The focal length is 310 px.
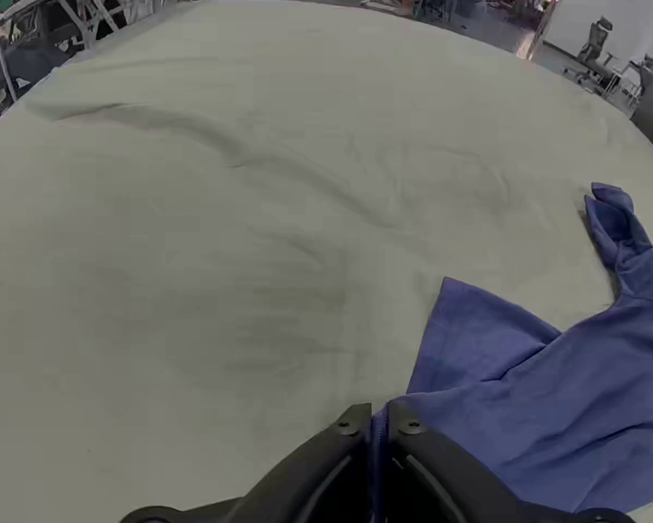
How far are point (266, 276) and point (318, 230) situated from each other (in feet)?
0.203

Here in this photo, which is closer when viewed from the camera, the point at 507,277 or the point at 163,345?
the point at 163,345

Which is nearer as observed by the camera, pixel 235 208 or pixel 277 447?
pixel 277 447

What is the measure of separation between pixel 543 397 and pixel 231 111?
43.7 centimetres

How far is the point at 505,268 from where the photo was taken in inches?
10.32

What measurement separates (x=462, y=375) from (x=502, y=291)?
0.095 m

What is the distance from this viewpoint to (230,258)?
9.71 inches

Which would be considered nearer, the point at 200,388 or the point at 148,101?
the point at 200,388

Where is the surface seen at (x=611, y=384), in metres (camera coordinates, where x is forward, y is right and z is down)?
(0.138, 0.190, 0.085)

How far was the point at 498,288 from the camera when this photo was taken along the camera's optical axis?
0.817 feet

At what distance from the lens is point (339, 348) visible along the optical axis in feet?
0.697

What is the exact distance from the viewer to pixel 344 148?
340 millimetres

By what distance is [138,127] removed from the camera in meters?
0.345

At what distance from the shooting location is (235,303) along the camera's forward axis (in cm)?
22.6

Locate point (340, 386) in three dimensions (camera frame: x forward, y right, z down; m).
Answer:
(0.197, 0.007, 0.083)

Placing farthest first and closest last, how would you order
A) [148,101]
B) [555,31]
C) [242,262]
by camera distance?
[555,31], [148,101], [242,262]

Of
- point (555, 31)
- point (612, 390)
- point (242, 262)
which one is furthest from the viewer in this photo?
point (555, 31)

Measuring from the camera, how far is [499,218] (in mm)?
301

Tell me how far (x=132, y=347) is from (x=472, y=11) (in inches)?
246.87

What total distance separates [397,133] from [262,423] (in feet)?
1.158

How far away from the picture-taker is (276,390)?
0.193 meters

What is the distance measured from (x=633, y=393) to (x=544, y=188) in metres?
0.304

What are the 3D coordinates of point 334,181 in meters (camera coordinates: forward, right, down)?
(0.305, 0.007, -0.080)
